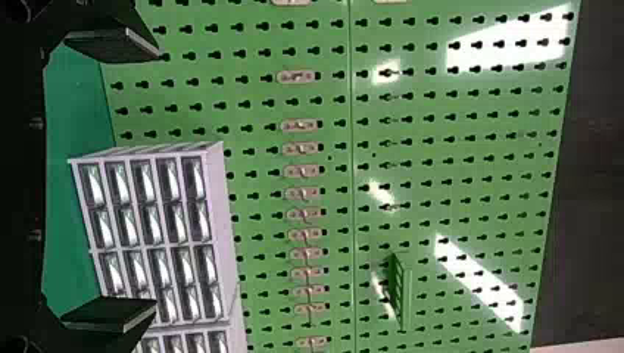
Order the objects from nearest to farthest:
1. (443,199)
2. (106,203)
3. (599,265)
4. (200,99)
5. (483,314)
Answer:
1. (106,203)
2. (200,99)
3. (443,199)
4. (483,314)
5. (599,265)

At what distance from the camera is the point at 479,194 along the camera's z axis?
747 mm

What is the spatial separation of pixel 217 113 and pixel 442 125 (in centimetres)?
48.7

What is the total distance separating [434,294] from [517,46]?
0.61m

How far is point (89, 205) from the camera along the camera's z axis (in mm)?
529

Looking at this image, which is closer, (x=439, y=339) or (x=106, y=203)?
(x=106, y=203)

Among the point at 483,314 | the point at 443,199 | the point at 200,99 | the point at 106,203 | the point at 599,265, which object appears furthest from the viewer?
the point at 599,265

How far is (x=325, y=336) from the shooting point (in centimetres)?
80.6

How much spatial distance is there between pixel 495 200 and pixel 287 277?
529mm

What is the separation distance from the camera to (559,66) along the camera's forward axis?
2.307ft

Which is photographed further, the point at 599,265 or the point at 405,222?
the point at 599,265

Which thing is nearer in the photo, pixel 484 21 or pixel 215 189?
pixel 215 189

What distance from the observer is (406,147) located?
2.312 ft

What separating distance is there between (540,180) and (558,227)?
0.22m

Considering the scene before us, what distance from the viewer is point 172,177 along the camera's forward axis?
1.716ft

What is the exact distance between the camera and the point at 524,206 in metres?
0.77

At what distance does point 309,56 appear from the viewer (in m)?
0.64

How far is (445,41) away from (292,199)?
0.47 metres

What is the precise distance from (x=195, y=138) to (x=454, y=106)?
56.2 centimetres

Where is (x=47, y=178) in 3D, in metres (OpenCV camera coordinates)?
(-0.391, 0.000, 0.470)

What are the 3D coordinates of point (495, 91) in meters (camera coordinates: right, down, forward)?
(0.417, -0.194, 0.707)

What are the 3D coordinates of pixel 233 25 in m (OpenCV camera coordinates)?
(-0.154, -0.309, 0.638)

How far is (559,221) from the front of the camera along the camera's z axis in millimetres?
865
